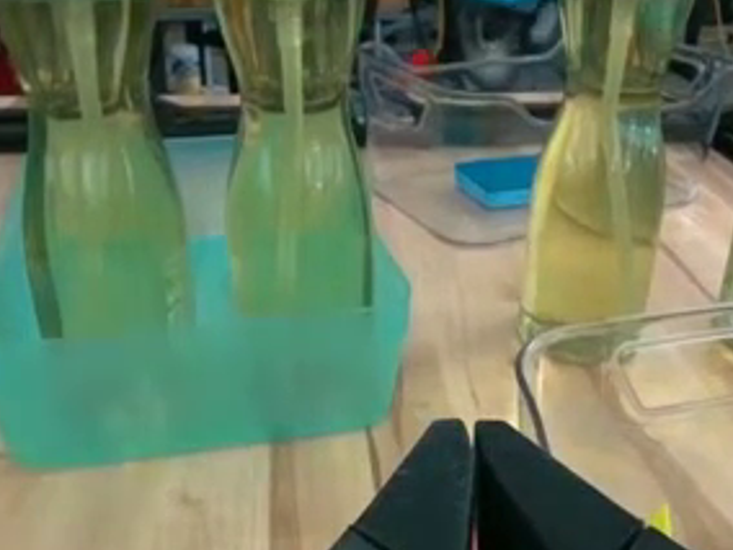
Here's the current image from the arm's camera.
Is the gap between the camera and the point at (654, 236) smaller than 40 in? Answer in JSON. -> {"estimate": true}
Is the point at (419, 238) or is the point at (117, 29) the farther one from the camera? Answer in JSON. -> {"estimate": "point at (419, 238)"}
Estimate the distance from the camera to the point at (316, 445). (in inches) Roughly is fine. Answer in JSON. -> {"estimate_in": 15}
